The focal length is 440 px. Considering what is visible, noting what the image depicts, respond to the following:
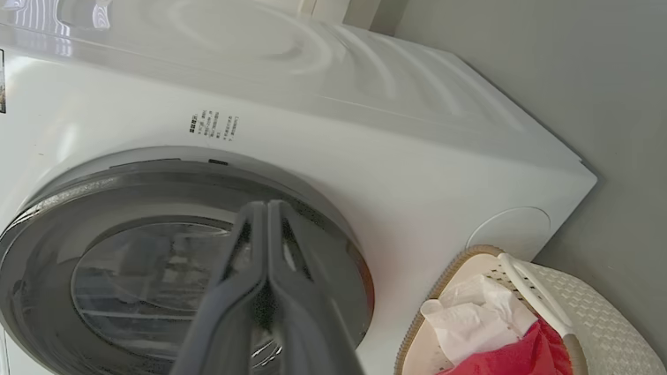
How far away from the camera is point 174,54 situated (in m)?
0.438

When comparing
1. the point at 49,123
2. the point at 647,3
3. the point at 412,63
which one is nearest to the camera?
the point at 49,123

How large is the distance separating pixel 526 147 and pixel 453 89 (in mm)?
166

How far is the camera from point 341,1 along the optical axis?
136.4cm

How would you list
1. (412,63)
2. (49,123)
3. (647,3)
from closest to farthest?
1. (49,123)
2. (647,3)
3. (412,63)

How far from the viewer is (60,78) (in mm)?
362

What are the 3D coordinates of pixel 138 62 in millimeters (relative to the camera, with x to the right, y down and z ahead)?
(-191, -124, 395)

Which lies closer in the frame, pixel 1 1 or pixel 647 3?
pixel 1 1

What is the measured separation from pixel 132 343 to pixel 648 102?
74.3 centimetres

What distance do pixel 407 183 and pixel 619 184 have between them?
0.260 meters

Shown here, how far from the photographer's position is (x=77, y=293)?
520mm

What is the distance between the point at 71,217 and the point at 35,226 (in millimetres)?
42

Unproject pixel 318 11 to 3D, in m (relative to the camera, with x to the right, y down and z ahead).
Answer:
(-0.051, -0.550, 1.351)

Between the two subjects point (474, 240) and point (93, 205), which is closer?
point (93, 205)

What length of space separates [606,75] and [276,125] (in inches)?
17.58

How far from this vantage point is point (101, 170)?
1.290 feet

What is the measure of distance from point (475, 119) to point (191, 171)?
0.375 meters

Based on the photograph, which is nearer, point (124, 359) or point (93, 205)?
point (93, 205)

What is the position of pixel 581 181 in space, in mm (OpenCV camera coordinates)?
(283, -8, 559)

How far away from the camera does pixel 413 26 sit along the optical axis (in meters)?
1.132

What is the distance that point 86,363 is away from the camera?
1.872 ft

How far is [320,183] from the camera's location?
488mm

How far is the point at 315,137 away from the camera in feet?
1.480
